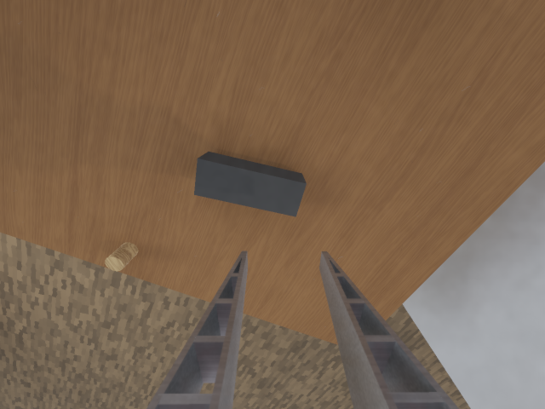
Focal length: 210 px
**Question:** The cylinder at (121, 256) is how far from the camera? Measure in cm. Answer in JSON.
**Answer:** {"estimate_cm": 25.1}

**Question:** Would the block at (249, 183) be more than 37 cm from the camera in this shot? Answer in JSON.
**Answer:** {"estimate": false}

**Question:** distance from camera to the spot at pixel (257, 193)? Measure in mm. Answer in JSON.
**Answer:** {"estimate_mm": 206}

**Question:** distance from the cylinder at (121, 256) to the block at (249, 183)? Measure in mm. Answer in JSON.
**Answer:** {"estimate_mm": 183}

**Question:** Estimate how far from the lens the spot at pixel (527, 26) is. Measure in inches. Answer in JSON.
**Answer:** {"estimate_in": 7.1}

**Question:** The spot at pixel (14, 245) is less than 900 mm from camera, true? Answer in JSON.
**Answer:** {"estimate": false}

